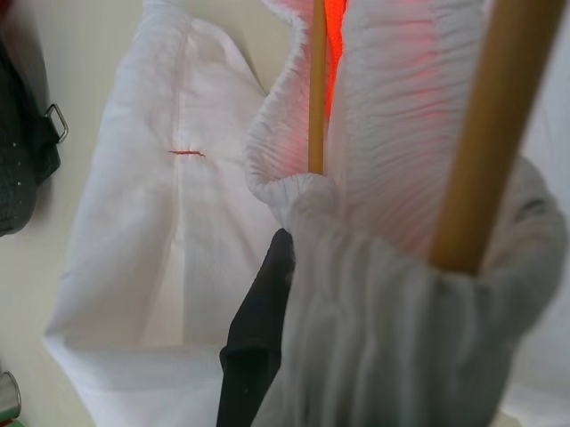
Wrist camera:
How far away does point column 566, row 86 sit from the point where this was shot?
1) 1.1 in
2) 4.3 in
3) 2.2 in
2)

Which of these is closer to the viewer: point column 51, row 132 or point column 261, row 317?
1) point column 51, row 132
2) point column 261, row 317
2)

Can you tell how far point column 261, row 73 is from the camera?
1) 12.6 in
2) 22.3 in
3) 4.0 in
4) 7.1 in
4)

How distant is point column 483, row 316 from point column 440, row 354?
0.5 in

